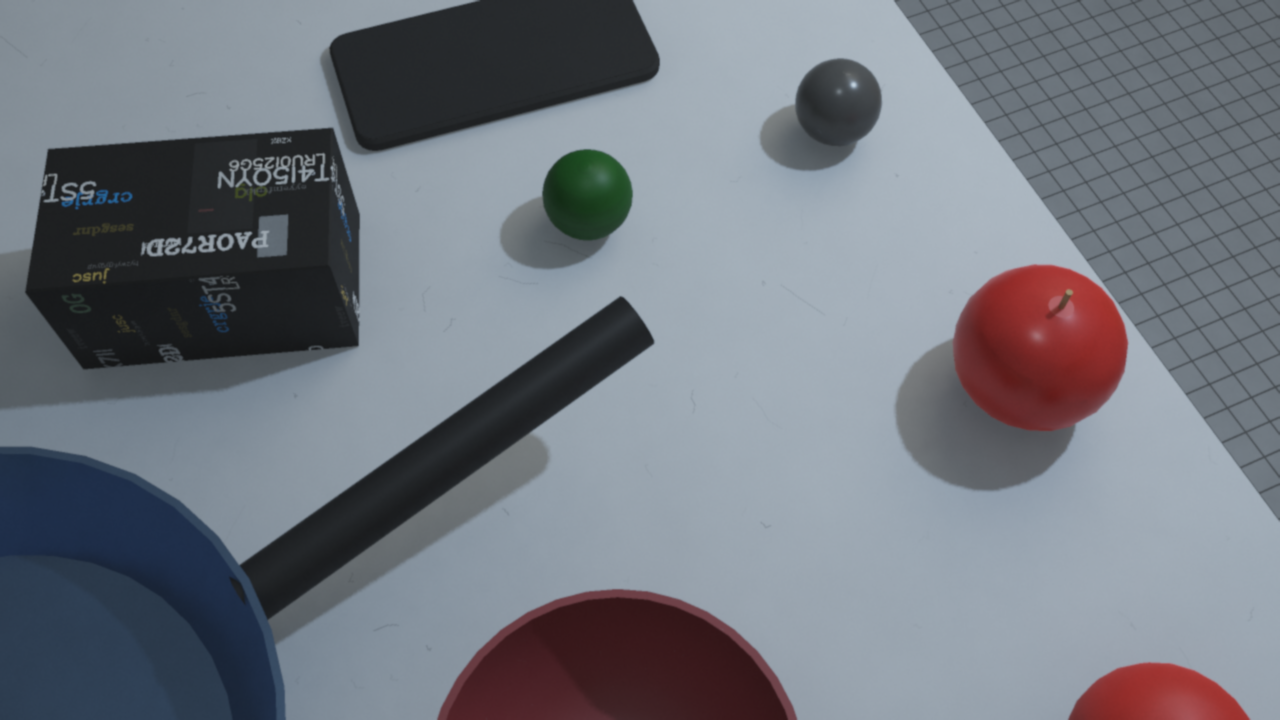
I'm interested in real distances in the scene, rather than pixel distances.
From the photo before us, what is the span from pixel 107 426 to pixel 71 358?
0.127 ft

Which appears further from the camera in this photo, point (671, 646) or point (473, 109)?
point (473, 109)

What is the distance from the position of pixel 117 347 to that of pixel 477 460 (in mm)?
174

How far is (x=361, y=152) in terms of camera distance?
59.7 centimetres

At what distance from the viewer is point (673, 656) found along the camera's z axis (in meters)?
0.457

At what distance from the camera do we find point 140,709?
46.4 cm

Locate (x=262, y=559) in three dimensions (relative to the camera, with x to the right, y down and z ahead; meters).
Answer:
(-0.133, 0.070, 0.449)

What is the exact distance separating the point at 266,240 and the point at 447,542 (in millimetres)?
137

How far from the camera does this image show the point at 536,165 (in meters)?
0.594

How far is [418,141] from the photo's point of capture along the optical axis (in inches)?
23.62

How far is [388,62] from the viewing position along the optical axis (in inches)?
24.15

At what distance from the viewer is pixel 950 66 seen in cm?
170.3

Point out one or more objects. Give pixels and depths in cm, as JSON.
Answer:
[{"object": "ball", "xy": [587, 194], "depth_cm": 54.1}, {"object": "box", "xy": [198, 248], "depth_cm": 49.5}]

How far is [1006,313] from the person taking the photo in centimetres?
48.8

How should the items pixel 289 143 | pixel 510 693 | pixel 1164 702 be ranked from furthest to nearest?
pixel 289 143
pixel 510 693
pixel 1164 702

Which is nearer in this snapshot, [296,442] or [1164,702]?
[1164,702]

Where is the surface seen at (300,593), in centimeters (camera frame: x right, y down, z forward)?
(-12.0, 8.3, 45.3)

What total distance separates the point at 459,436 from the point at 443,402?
0.256 ft
